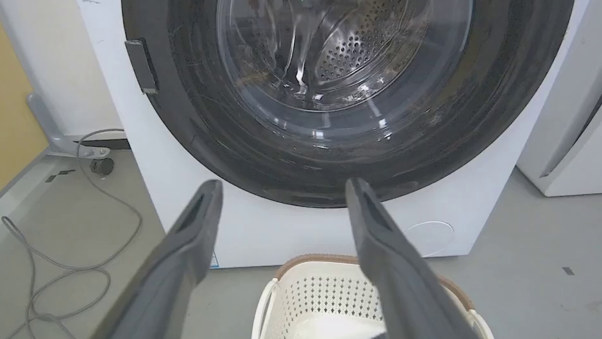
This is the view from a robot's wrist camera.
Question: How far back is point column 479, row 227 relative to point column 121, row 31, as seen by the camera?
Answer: 10.1 inches

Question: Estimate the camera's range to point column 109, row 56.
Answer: 14.6 inches

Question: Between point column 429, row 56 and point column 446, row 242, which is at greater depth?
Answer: point column 446, row 242

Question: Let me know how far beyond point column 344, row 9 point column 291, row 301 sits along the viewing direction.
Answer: 5.5 inches

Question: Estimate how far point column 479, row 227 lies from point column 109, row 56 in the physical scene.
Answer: 26.6 inches

